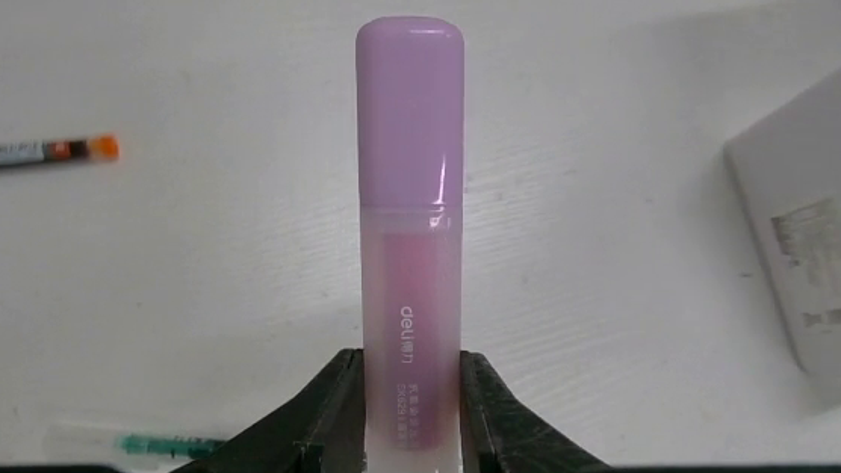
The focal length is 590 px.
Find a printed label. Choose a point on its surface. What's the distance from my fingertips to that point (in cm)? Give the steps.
Where the fingertips would meet: at (415, 363), depth ≈ 14.9 cm
Printed label: at (822, 275), depth ≈ 29.8 cm
Ahead = object depth - fingertip depth = 29.8 - 14.9 = 14.9 cm
Right of the fingertips ≈ 20.1 cm
Down from the fingertips ≈ -2.8 cm
Straight-line distance = √(ahead² + right² + down²) = √(14.9² + 20.1² + (-2.8)²) = 25.2 cm
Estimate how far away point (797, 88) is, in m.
0.358
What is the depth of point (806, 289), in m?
0.308
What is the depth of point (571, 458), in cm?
8.0
